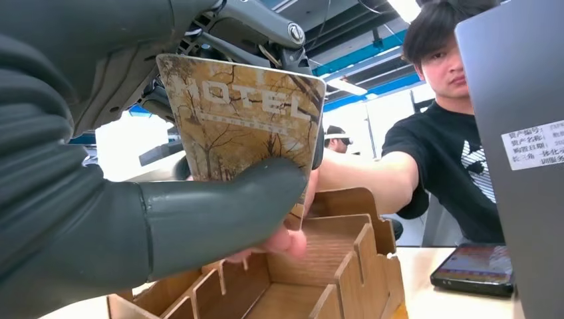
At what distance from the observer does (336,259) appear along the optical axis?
189 millimetres

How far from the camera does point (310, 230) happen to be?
20.0 centimetres

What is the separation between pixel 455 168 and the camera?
0.596 metres
